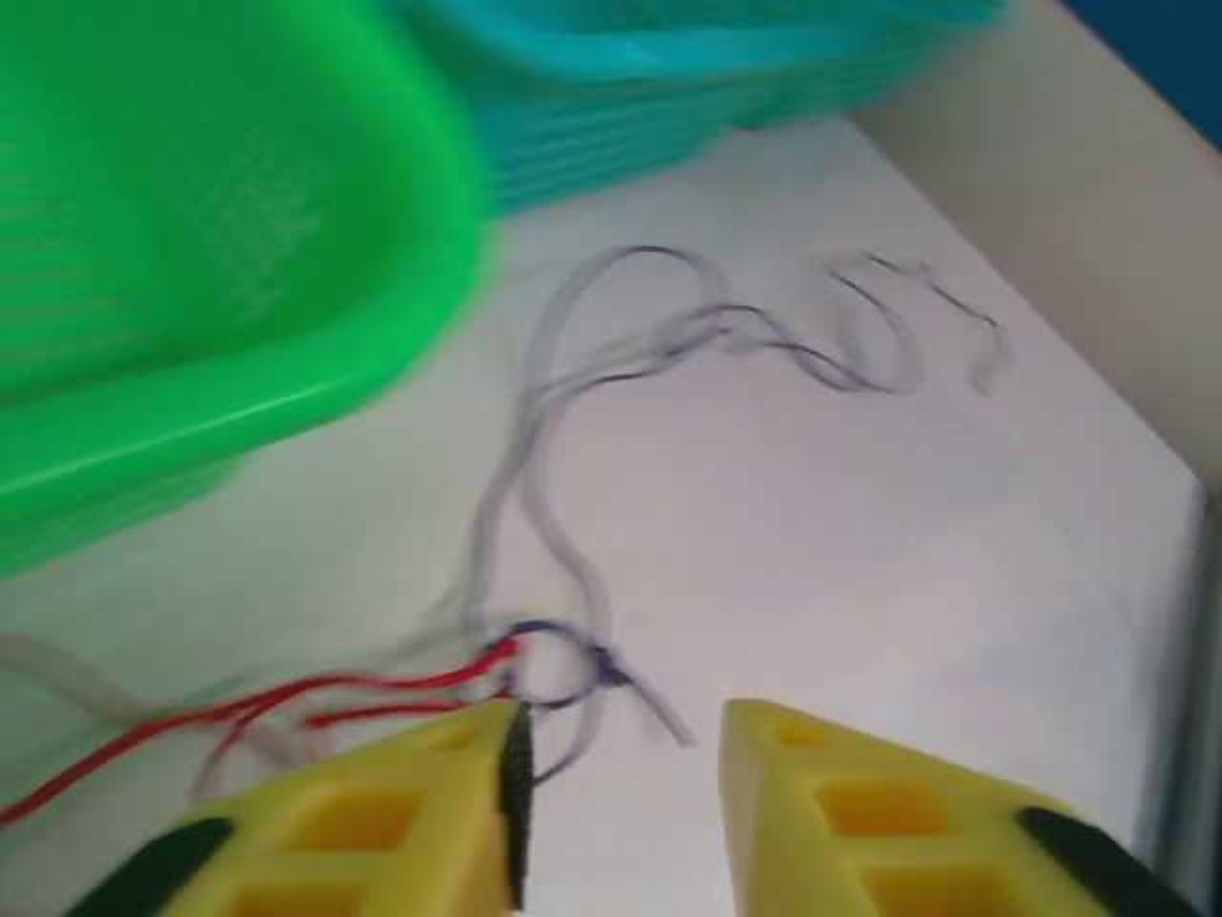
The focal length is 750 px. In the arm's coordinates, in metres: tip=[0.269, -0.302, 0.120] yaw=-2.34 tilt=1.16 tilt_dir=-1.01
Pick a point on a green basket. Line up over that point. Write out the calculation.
Green basket: pixel (239, 211)
Spot straight below the gripper: (406, 867)
Error right in the image ≈ -0.078 m
Error up in the image ≈ 0.139 m
Image right, in the arm's axes = (cos(yaw), sin(yaw)) = (cos(-2.34), sin(-2.34)) = (-0.696, -0.718)
Image up, in the arm's axes = (-sin(yaw), cos(yaw)) = (0.718, -0.696)
Move = error right × image right + error up × image up = -0.078 × (-0.696, -0.718) + 0.139 × (0.718, -0.696) = (0.154, -0.041) m
Goal = tip + move = (0.269, -0.302) + (0.154, -0.041) = (0.423, -0.343) m
Length of the move = √(0.154² + (-0.041)²) = 0.159 m
Lined up before moving (within 0.02 m)? 0.159 ≥ 0.02, so no
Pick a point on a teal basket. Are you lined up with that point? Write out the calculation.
Teal basket: pixel (676, 56)
Spot straight below the gripper: (406, 867)
Error right in the image ≈ 0.020 m
Error up in the image ≈ 0.195 m
Image right, in the arm's axes = (cos(yaw), sin(yaw)) = (cos(-2.34), sin(-2.34)) = (-0.696, -0.718)
Image up, in the arm's axes = (-sin(yaw), cos(yaw)) = (0.718, -0.696)
Move = error right × image right + error up × image up = 0.020 × (-0.696, -0.718) + 0.195 × (0.718, -0.696) = (0.126, -0.150) m
Goal = tip + move = (0.269, -0.302) + (0.126, -0.150) = (0.395, -0.452) m
Length of the move = √(0.126² + (-0.150)²) = 0.196 m
Lined up (within 0.02 m)? 0.196 ≥ 0.02, so no
